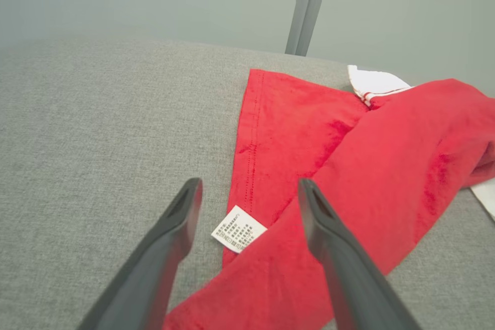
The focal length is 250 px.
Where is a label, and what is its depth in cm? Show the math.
Pixel: (237, 235)
Opposite edges: (226, 246), (251, 216)
Size in pixels = sqrt((251 - 226)^2 + (246 - 216)^2) = 39 px
Actual size ≈ 2.6 cm
Depth = focal length * actual size / size in pixels = 250 * 2.6 / 39 = 16.7 cm
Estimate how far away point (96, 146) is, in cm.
19.2
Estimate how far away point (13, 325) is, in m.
0.117
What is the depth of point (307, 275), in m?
0.136
